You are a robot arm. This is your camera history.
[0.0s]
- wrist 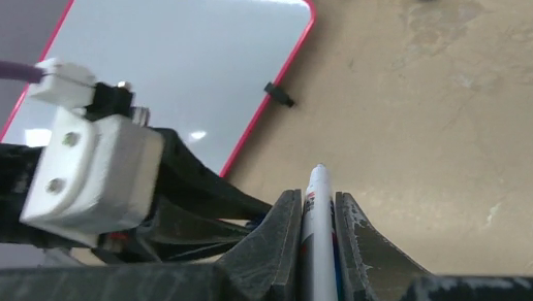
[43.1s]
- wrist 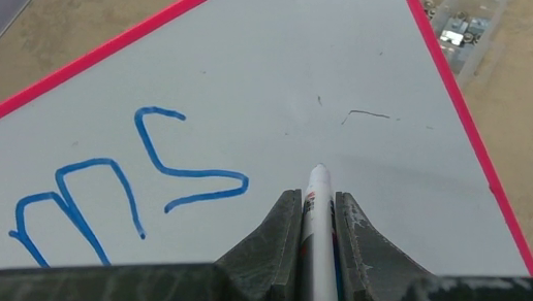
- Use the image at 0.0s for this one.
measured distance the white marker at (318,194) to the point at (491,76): 0.345 meters
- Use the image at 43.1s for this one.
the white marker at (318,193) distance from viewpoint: 0.136 meters
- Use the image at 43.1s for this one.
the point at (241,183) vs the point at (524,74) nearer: The point at (241,183)
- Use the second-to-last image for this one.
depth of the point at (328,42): 0.555 meters
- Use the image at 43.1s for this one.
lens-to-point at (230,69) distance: 0.204 meters
